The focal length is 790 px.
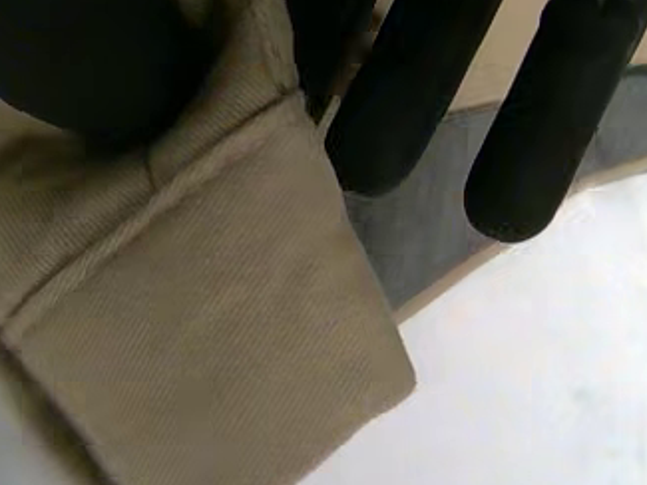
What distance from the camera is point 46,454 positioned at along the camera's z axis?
12.9cm

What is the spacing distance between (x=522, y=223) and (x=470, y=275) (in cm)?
6.4

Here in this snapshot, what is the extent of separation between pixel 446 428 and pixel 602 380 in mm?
55

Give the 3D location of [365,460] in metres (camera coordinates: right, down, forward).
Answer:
(0.008, 0.045, 0.165)

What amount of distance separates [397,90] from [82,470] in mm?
83

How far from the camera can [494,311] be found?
7.56 inches

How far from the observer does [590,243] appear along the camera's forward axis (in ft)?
0.71

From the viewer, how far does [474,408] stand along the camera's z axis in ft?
0.60

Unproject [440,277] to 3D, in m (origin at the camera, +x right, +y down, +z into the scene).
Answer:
(0.026, 0.008, 0.181)

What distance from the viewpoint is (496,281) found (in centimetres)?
19.4

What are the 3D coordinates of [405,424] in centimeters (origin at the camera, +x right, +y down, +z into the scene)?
(1.7, 3.9, 17.2)

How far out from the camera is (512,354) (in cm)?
19.3

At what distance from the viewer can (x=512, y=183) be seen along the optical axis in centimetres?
12.5

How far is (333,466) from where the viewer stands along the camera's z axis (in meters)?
0.16

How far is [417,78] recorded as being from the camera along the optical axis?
0.421ft
